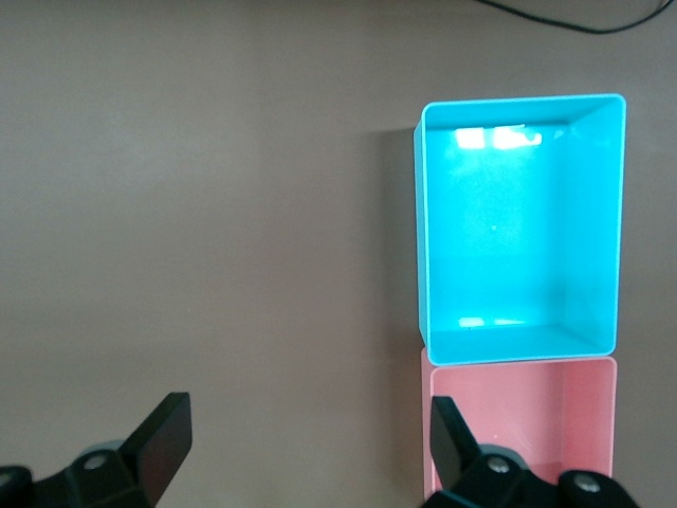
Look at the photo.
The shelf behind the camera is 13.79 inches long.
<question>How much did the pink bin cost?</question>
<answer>I can't tell its price from a photo.</answer>
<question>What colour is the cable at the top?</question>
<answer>The cable is black.</answer>
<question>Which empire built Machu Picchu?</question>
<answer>The Inca Empire</answer>
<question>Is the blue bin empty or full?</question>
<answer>Empty</answer>
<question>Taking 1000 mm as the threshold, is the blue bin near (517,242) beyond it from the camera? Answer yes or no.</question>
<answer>no</answer>
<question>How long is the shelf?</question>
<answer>13.79 inches</answer>
